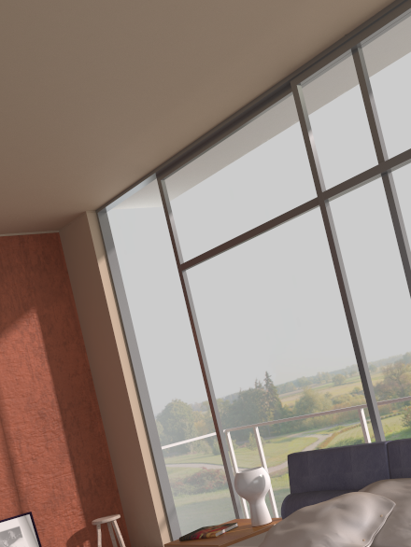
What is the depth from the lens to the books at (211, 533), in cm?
516.3
